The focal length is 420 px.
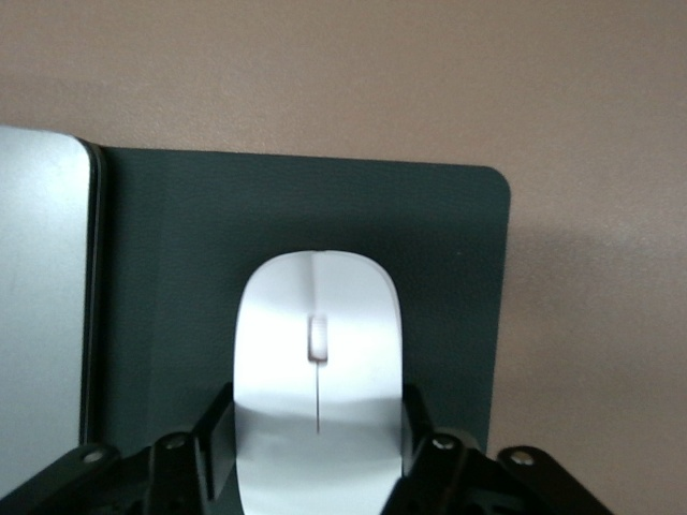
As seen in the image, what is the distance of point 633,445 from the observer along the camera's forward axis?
0.169m

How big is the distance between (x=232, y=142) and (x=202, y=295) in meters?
0.058

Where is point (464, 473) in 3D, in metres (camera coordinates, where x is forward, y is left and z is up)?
(0.105, -0.030, -0.054)

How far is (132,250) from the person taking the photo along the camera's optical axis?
0.499ft

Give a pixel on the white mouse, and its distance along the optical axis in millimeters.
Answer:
[319,311], 146 millimeters

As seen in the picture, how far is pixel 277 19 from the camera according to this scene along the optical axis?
0.485 feet

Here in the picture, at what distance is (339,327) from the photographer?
146mm

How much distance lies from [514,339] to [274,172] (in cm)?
11.3

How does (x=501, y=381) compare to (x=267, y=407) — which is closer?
(x=267, y=407)

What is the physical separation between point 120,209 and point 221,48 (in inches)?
2.70

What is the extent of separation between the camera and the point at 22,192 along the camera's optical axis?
0.138m

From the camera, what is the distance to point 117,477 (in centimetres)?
10.5

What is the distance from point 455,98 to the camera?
153 mm

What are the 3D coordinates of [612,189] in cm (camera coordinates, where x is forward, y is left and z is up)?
(15.8, -10.2, 2.8)

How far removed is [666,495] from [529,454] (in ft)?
0.388

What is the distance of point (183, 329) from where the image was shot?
0.156 m
